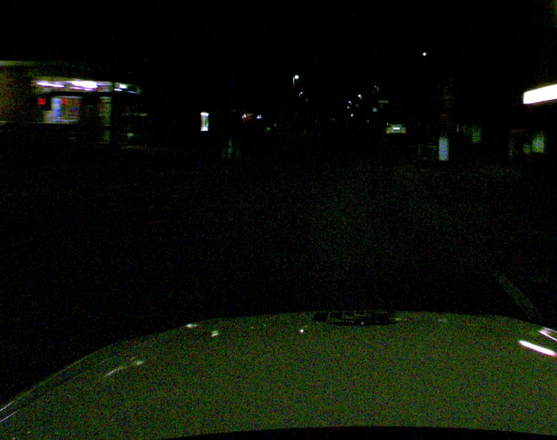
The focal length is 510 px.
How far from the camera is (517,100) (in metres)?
17.1

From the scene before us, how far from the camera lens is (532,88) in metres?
15.3

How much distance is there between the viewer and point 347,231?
7186 millimetres

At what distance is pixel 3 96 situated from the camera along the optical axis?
21125 millimetres

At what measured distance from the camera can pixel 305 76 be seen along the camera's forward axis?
42.4 metres
